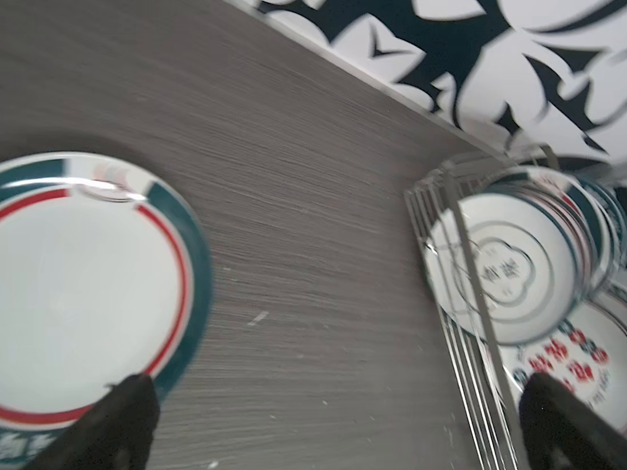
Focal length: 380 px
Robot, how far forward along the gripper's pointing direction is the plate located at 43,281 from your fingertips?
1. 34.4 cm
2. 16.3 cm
2
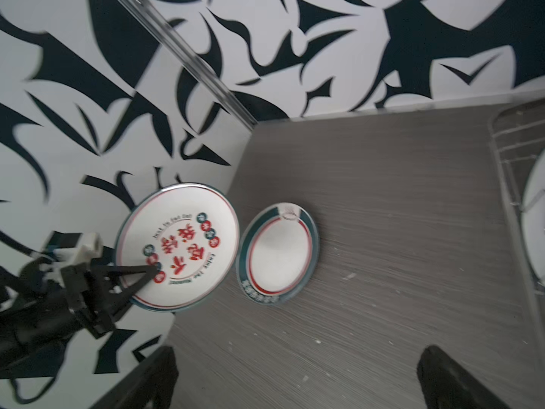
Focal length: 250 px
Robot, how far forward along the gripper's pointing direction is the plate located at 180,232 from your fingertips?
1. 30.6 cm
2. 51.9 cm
1
